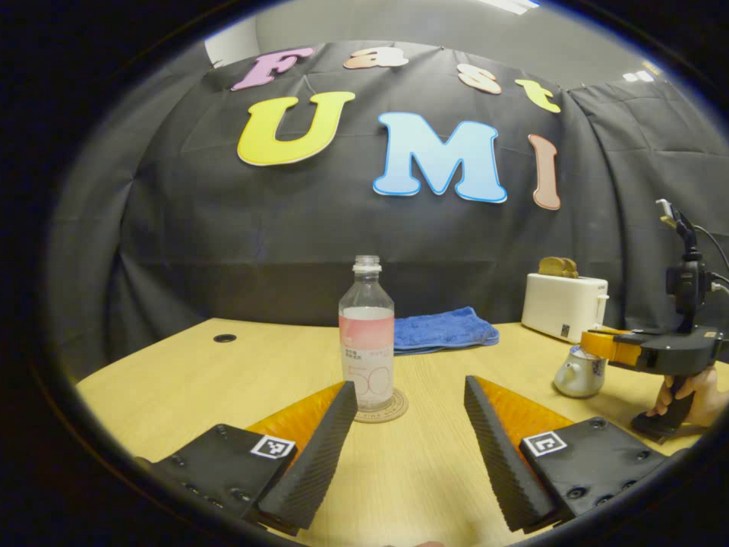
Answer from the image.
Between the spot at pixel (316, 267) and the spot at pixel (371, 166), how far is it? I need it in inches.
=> Approximately 13.0 in.
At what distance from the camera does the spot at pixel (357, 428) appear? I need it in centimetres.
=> About 23.9 cm from the camera.
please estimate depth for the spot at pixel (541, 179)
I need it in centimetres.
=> I'd estimate 58.2 cm.
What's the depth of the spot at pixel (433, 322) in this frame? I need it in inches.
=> Somewhere near 23.0 in.
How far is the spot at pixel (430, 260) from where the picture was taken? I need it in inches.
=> 24.0 in or so.
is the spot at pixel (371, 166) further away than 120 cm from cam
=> no
